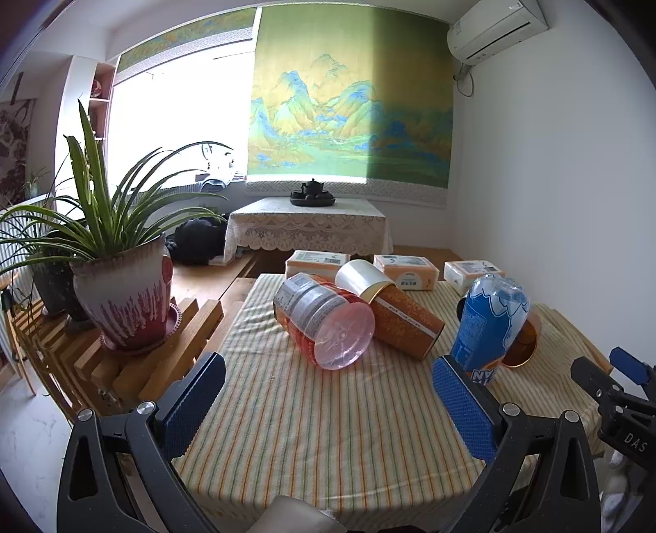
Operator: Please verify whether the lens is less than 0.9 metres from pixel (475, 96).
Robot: nope
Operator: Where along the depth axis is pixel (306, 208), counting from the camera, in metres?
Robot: 1.172
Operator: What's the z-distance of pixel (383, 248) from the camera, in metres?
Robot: 1.087
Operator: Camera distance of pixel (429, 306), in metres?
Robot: 0.402
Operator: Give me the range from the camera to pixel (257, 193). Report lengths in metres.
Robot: 1.640
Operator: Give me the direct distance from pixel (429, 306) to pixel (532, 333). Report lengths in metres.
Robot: 0.192
